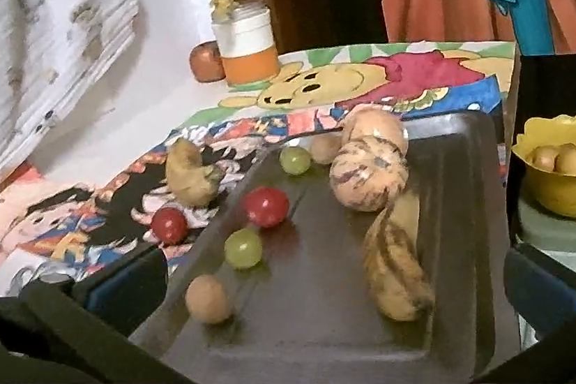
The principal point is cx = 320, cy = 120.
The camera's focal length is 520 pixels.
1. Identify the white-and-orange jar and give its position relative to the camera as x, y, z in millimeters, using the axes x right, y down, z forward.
[-118, -101, 692]
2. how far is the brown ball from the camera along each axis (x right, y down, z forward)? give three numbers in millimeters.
[-189, -88, 754]
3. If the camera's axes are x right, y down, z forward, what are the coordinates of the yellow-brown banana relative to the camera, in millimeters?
[-112, 42, 398]
